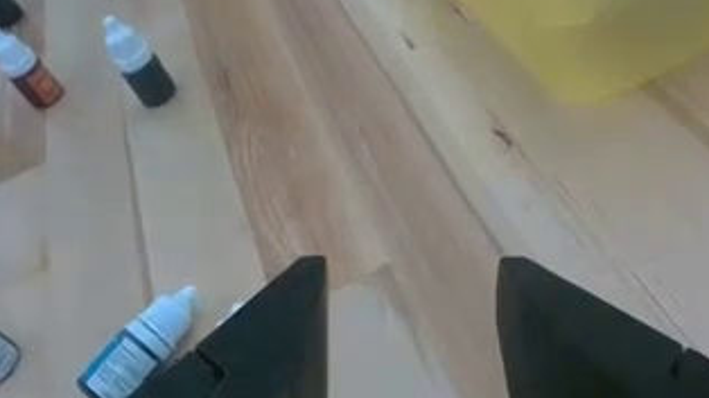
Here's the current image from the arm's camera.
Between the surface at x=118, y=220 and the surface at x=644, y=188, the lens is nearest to the surface at x=644, y=188.
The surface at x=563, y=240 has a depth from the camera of 240 millimeters.
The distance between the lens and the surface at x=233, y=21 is 383 millimeters.
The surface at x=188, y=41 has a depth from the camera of 385 millimeters.
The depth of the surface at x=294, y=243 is 276 millimeters.
